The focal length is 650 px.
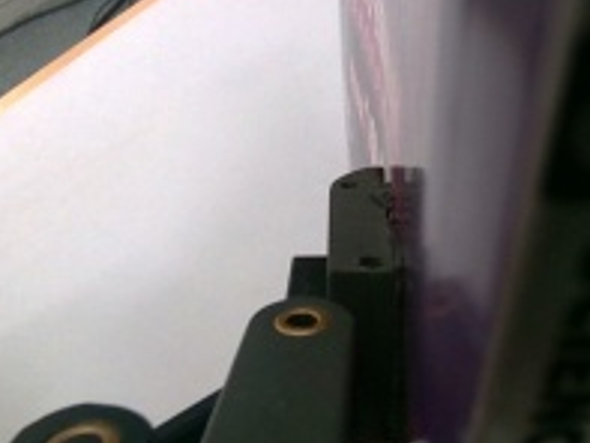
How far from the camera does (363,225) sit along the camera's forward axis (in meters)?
0.100

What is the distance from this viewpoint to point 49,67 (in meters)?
0.493

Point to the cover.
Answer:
[516, 264]

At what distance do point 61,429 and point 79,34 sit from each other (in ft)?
5.910

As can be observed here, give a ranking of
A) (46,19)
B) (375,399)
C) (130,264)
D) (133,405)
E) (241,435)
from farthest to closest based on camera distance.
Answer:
(46,19) > (130,264) > (133,405) > (375,399) > (241,435)

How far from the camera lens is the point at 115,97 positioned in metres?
0.445

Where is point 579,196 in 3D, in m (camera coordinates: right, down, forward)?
(0.017, -0.001, 0.036)

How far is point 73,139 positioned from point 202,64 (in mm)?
98

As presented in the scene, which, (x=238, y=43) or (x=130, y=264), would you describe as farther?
(x=238, y=43)

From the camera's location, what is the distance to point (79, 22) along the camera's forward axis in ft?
5.765

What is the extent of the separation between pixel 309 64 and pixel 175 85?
90mm

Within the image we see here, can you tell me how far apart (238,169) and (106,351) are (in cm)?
12.7

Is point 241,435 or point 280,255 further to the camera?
point 280,255

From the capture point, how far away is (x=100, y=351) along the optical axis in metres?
0.321

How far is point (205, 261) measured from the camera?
346mm

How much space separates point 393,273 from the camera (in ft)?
0.288

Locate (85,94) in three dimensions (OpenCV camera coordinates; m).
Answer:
(-0.137, -0.084, 0.451)

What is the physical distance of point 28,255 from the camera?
0.365m
